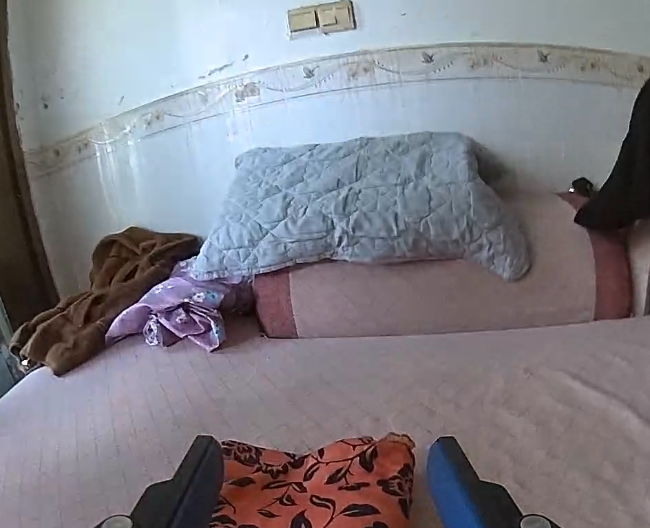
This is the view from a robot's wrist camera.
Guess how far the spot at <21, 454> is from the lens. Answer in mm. approximately 503 mm
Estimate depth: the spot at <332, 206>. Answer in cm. approximately 79.0 cm
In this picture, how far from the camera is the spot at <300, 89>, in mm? approximately 1034 mm
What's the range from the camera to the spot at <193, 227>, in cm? approximately 120.1 cm
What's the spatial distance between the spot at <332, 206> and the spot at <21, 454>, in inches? approximately 27.9 in
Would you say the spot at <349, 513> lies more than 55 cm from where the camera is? no
